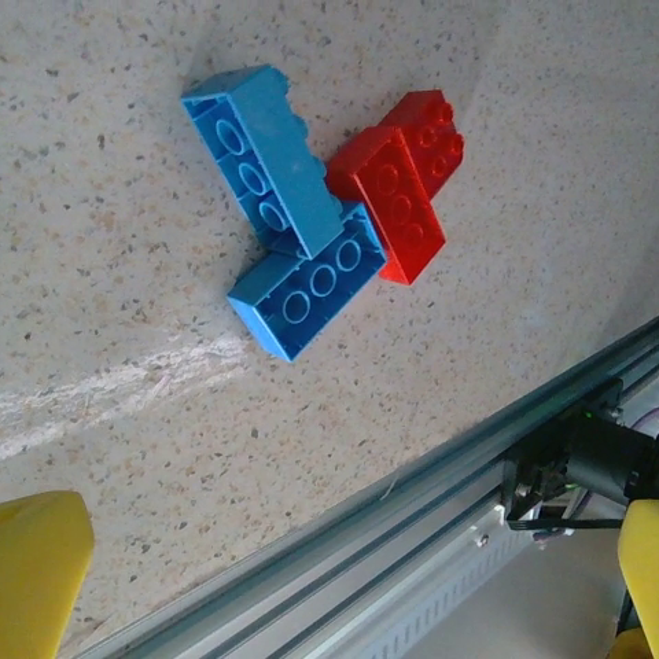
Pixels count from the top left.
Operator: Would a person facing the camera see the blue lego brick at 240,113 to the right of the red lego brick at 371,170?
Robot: yes
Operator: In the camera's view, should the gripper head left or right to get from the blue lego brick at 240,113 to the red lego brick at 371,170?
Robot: right
